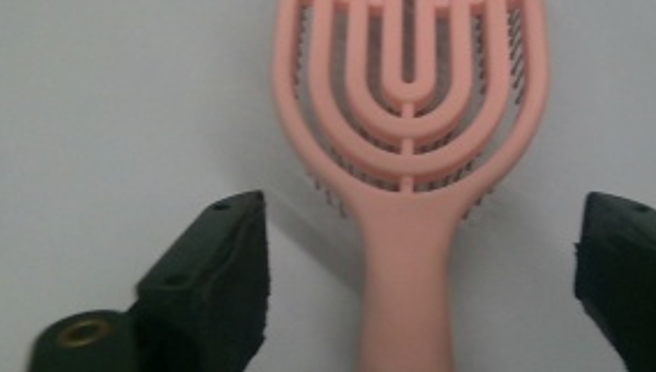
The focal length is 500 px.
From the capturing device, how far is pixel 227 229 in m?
0.083

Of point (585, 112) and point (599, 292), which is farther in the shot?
point (585, 112)

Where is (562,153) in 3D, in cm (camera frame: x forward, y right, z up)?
(16.1, 7.9, 1.1)

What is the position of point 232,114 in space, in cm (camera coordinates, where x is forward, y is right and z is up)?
(16.5, -3.0, 2.3)

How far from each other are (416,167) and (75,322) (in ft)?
0.258

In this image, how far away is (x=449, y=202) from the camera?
11.8 cm

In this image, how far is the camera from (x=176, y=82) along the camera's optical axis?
17.0 centimetres

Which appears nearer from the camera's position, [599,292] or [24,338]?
[599,292]

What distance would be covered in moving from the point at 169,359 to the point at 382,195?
0.215ft

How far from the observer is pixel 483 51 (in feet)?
0.437

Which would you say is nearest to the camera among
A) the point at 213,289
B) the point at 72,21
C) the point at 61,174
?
the point at 213,289

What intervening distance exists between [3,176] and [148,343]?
116 mm

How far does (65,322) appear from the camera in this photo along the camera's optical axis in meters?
0.068

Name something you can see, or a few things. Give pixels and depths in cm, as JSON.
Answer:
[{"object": "handle", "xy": [407, 340], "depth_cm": 10.5}]

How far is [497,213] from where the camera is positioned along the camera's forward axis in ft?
0.504

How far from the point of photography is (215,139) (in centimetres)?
16.2

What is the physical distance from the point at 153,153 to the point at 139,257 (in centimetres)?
3.2

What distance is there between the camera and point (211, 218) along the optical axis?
0.287 feet
